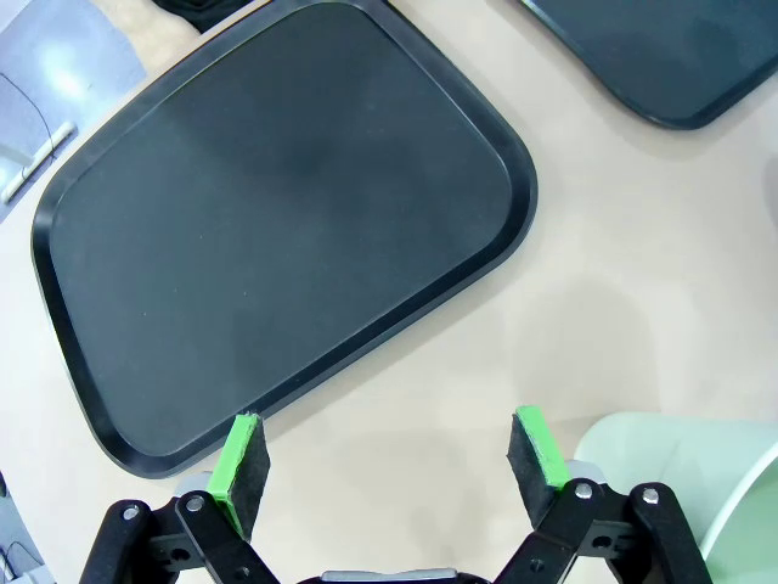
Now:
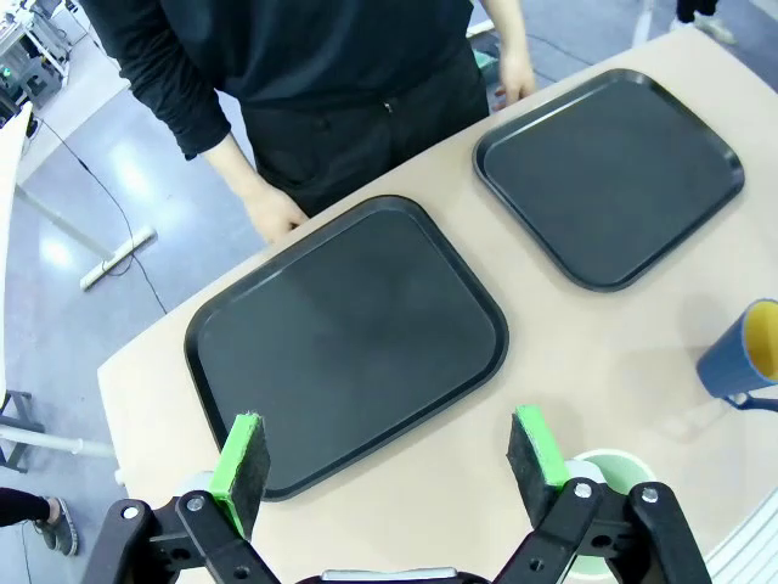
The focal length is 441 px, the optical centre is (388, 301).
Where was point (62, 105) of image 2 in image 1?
out of view
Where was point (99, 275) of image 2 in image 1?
[19, 184]
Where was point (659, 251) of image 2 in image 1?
[733, 88]
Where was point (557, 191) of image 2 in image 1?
out of view
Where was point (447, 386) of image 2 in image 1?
[431, 270]
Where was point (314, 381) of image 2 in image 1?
[203, 273]
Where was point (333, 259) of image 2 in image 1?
[236, 78]
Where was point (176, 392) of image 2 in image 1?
[29, 311]
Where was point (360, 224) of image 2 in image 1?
[280, 26]
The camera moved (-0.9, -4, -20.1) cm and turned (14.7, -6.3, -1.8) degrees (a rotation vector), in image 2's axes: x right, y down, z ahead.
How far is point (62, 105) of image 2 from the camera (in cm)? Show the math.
Match in image 1: out of view, so can't triangulate
Depth by eye ≈ 277.3 cm
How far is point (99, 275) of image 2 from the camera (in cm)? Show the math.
Match in image 1: (19, 184)
Lens distortion: too large to triangulate
Depth by eye ≈ 180.2 cm
